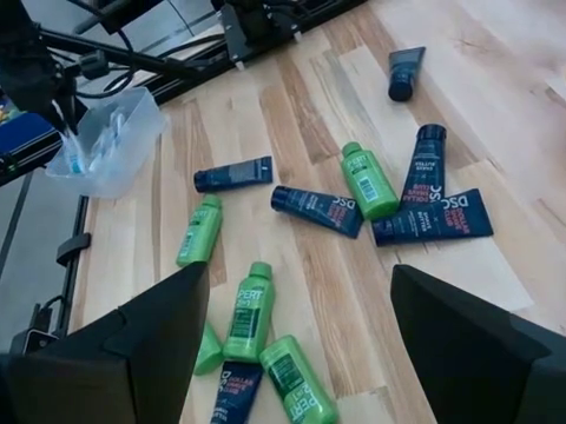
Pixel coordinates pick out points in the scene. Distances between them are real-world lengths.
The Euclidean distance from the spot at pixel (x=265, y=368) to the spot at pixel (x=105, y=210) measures 38.5 centimeters.
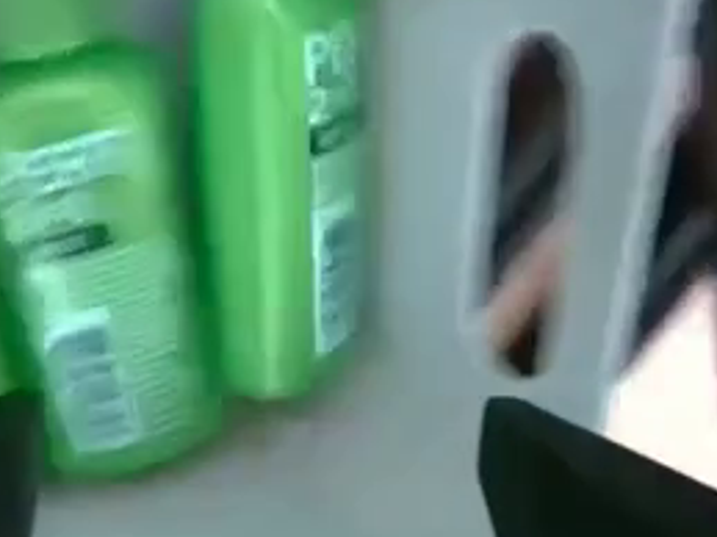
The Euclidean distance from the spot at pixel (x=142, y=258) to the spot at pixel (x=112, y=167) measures 1.8 centimeters.
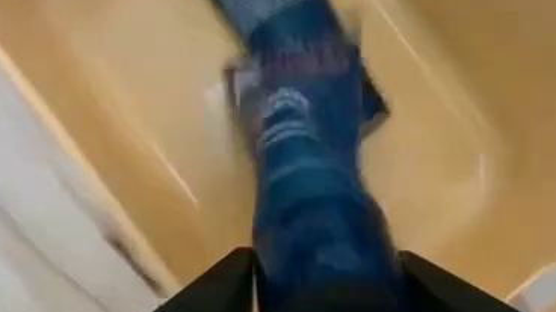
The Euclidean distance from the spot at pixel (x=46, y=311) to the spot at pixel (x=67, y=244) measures 2.5 centimeters.
